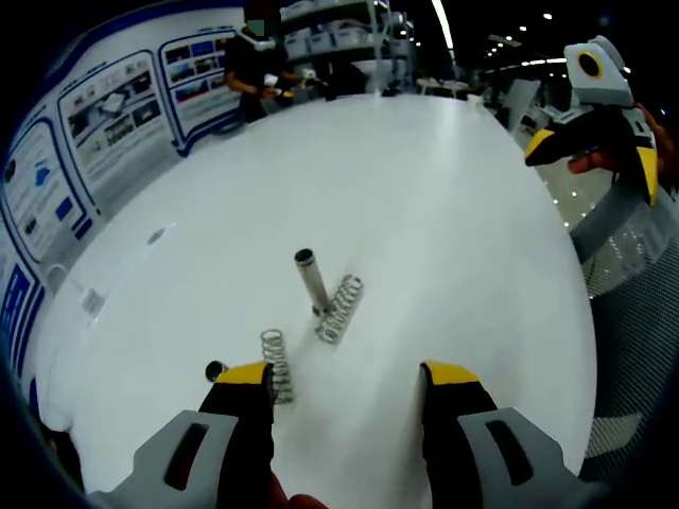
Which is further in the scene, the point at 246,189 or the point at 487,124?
the point at 487,124

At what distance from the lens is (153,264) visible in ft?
0.774

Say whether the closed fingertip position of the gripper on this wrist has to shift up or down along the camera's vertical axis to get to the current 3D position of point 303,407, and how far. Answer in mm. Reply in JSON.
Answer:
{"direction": "down", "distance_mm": 32}

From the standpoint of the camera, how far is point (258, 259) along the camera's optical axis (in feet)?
0.692

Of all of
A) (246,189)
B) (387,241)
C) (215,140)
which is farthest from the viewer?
(215,140)

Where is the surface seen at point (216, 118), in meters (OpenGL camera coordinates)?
(-1.262, 1.414, -1.660)

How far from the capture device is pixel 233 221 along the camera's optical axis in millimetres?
268

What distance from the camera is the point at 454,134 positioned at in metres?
0.438

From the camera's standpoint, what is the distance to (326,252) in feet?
0.672

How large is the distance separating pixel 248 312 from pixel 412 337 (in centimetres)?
12.7

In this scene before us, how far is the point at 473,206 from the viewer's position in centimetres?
22.8

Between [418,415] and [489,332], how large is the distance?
0.076 metres

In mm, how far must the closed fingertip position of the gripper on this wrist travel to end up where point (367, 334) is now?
34

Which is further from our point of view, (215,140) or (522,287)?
(215,140)

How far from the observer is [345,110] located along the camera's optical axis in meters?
0.747

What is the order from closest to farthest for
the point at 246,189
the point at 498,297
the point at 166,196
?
1. the point at 498,297
2. the point at 246,189
3. the point at 166,196

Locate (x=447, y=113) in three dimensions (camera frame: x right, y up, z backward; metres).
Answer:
(0.377, 0.529, -0.629)

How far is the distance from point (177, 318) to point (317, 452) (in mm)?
173

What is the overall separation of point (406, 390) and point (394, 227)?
0.151 metres

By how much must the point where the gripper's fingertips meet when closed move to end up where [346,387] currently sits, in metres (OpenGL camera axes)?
(-0.002, -0.020, -0.007)

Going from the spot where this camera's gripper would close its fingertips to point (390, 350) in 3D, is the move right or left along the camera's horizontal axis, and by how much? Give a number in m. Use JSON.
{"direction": "right", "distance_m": 0.027}

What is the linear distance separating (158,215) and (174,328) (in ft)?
1.103

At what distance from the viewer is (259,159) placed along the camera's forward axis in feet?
1.419

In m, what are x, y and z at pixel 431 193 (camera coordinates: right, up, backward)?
(0.108, 0.081, -0.254)

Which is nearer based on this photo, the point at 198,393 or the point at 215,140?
the point at 198,393

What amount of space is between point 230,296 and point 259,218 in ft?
0.375

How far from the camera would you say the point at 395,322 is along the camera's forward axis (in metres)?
0.149
